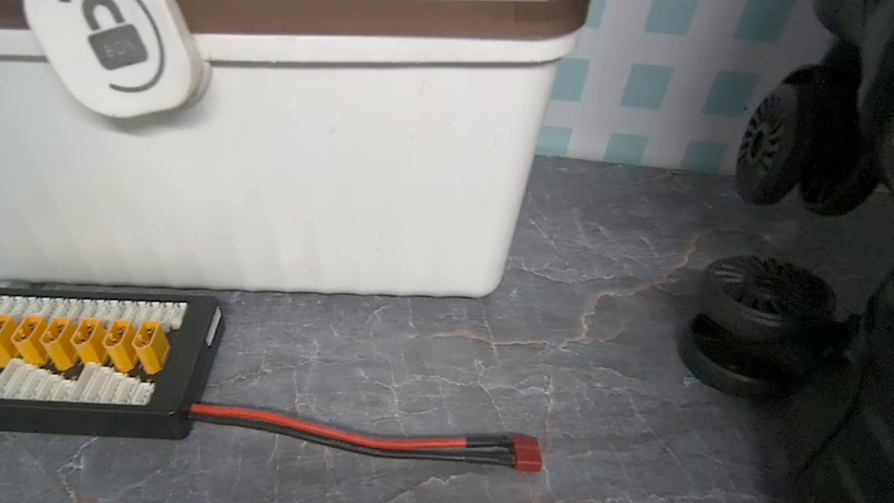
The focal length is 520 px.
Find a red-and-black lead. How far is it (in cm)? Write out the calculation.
Location: (369, 444)
Edges: (188, 417), (541, 455)
Apparent size = √((541 - 188)² + (455 - 417)²) = 355 px
Actual size ≈ 14.9 cm
Depth = focal length × actual size / apparent size = 520 × 14.9 / 355 = 21.8 cm
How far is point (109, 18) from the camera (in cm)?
17.1
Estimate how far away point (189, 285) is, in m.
0.28
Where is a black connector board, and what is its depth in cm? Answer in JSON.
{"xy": [41, 360], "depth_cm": 23.2}
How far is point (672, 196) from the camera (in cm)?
35.5
